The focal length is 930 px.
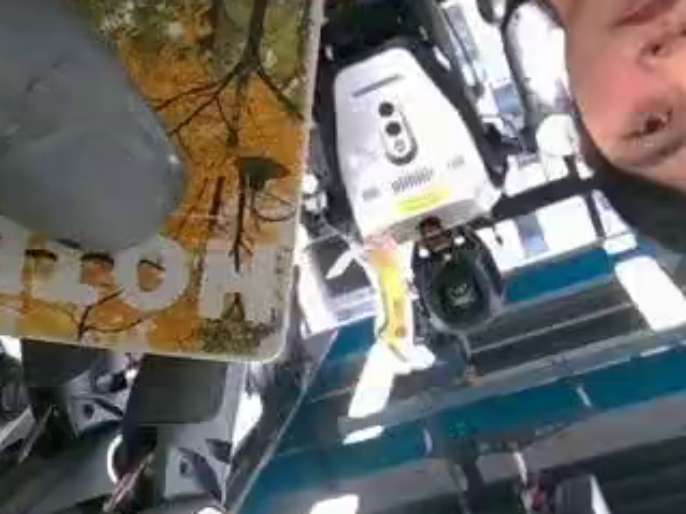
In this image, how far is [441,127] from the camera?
1964 mm

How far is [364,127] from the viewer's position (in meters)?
1.98

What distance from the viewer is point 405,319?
2.04 metres

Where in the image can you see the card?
(149, 84)

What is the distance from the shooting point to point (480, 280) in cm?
208.8
